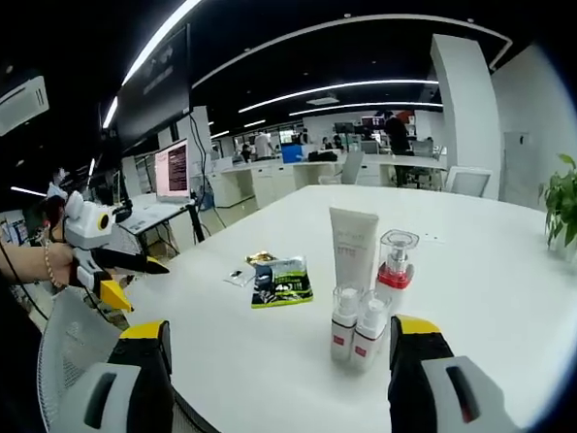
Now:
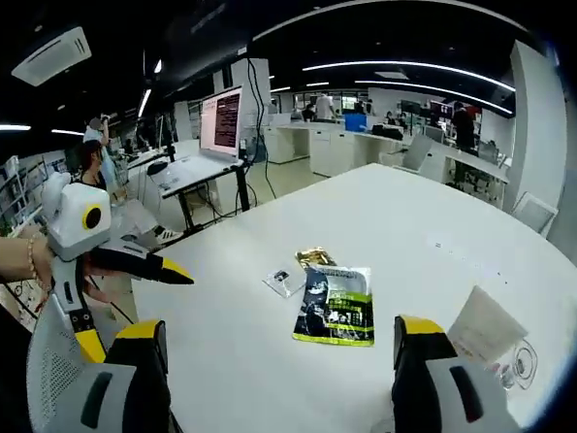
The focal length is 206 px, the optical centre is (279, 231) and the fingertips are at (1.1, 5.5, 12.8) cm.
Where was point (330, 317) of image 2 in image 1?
[277, 289]
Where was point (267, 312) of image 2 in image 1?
[229, 297]
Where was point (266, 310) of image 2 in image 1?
[228, 296]
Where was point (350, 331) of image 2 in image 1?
[293, 294]
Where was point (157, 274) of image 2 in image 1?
[144, 267]
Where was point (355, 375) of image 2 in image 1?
[303, 320]
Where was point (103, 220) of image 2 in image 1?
[109, 225]
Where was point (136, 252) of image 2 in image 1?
[128, 251]
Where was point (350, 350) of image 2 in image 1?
[296, 306]
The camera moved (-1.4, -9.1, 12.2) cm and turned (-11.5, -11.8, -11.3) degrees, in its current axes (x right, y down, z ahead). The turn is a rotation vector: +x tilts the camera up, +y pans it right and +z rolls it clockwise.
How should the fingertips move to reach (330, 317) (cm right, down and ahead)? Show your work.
Same point in image 1: (277, 289)
Lens distortion: too large to triangulate
Depth ~ 28.4 cm
Right of the camera ~ 7.7 cm
Down from the camera ~ 13.0 cm
Offset = (right, down, depth) - fingertips = (7.7, 13.0, 28.4) - (1.1, 5.5, 12.8) = (6.6, 7.5, 15.6) cm
Between the fingers? no
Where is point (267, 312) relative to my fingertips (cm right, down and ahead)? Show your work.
Same point in image 1: (229, 297)
Lens distortion: small
Corrected for the turn = (229, 297) rotated by (11.5, 11.8, 11.3) degrees = (266, 246)
Shift in y = 246 - 312 = -66 px
Pixels from centre = 246 - 231 = 15 px
Depth = (focal length * move down - pixels from centre * move ahead) / shift = (206 * (-9.1) - 15 * 12.2) / (-66) = (-1874.6 - 183) / (-66) = -2057.6 / (-66) = 31.2 cm
Right of the camera ~ -2.0 cm
Down from the camera ~ 12.9 cm
Offset = (right, down, depth) - fingertips = (-2.0, 12.9, 31.2) - (1.1, 5.5, 12.8) = (-3.1, 7.4, 18.4) cm
Between the fingers? no
